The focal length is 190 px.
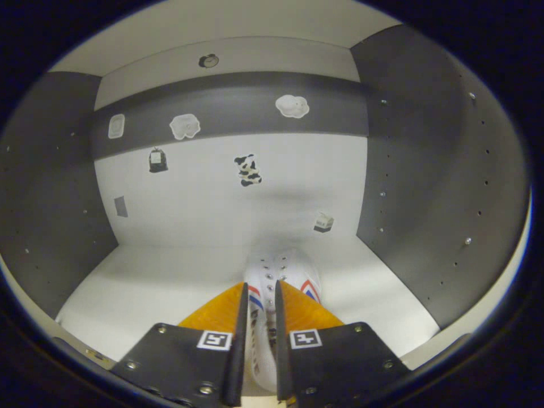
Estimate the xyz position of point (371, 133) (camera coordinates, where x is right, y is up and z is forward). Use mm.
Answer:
(165, 132, 247)

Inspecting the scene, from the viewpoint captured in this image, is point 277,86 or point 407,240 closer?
point 407,240

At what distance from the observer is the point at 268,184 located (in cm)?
27.8

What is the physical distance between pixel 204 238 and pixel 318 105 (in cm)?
31.7

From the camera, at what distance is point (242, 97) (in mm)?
227

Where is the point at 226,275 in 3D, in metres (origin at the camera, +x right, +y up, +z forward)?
(-0.064, -0.117, 0.238)

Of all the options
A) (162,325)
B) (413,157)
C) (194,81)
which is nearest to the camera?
(162,325)

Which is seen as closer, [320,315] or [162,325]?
[162,325]

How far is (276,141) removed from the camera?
0.26 meters

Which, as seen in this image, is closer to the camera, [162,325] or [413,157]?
[162,325]

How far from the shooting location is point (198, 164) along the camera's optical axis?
255 millimetres

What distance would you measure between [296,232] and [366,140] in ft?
0.72

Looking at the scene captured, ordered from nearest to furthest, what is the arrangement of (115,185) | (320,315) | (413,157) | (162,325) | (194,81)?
(162,325)
(320,315)
(413,157)
(194,81)
(115,185)

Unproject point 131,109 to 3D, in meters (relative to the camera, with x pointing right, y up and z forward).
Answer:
(-0.240, 0.190, 0.203)

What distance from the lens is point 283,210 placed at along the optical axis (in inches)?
11.59

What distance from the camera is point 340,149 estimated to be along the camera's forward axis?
0.27 m

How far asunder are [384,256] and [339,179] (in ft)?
0.53

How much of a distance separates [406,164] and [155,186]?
0.38 m

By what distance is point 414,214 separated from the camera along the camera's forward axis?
0.582 ft

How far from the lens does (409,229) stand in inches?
7.33

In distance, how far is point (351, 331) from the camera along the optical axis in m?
0.06

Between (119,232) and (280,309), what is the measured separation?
0.37m

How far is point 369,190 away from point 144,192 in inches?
15.29
